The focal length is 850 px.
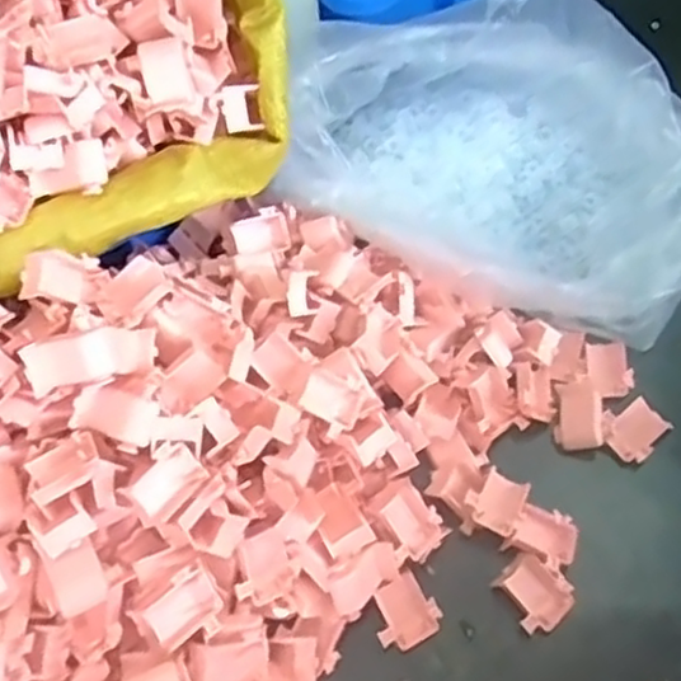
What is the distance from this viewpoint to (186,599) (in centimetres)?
35.5

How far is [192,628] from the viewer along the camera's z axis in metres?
0.35

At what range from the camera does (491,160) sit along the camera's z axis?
0.49 metres

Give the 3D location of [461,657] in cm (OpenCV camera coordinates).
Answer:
(5.5, 14.3, 38.3)

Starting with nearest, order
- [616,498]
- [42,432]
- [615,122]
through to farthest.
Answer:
[42,432], [616,498], [615,122]

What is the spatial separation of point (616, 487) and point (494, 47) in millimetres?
251

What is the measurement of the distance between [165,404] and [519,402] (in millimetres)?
172

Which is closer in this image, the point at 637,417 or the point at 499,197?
the point at 637,417

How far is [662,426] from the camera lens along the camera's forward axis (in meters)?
0.41

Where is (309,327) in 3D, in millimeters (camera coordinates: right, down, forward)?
(-15, -6, 408)

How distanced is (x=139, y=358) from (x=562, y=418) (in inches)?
8.16

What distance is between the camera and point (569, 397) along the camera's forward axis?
0.42 meters

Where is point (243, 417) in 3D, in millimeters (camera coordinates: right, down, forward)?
(-43, 34, 382)

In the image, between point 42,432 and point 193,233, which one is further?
point 193,233

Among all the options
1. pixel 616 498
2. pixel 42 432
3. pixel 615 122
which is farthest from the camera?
pixel 615 122

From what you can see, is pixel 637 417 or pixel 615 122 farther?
pixel 615 122

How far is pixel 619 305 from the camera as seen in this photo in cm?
41.9

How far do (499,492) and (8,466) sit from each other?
8.53 inches

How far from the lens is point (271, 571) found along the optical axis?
1.235 feet

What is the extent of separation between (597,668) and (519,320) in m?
0.17

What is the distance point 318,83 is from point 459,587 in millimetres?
270

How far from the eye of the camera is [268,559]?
37.6 centimetres

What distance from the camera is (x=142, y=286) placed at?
0.38 m
